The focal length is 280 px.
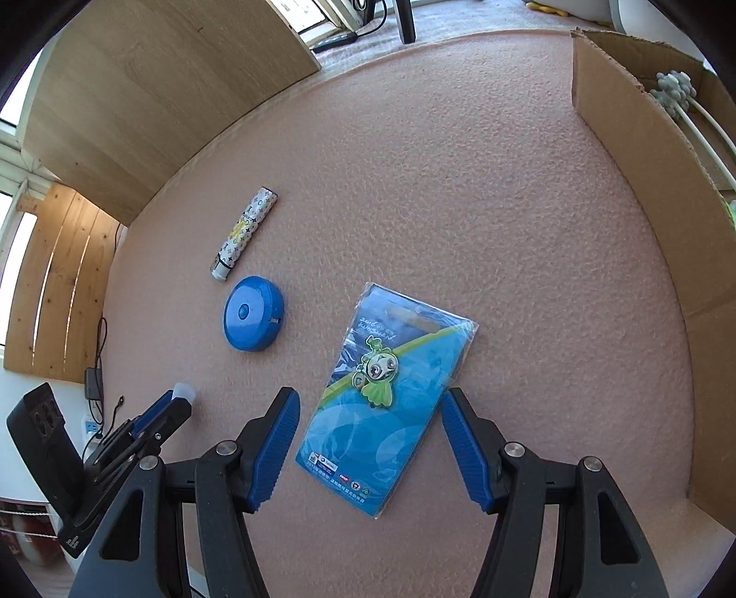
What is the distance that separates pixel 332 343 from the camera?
15.5 centimetres

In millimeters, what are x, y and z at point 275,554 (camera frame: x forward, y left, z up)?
(145, 68, -170)

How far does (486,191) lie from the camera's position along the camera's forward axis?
5.22 inches

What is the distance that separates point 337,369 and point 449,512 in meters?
0.093

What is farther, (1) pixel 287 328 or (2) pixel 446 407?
(1) pixel 287 328

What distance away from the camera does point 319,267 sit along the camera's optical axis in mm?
169

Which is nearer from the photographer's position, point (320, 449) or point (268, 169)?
point (320, 449)

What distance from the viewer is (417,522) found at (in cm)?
11.5

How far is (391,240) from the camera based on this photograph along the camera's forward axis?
0.497 ft

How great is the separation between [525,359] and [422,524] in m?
0.095

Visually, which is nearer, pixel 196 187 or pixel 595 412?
pixel 595 412

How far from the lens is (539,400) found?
105mm

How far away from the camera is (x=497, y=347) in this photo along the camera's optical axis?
118 millimetres

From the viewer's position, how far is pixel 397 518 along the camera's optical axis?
12.0 centimetres

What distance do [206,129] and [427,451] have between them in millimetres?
464

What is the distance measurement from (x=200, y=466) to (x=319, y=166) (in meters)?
0.203

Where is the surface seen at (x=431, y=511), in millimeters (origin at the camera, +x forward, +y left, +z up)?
(114, -30, -95)
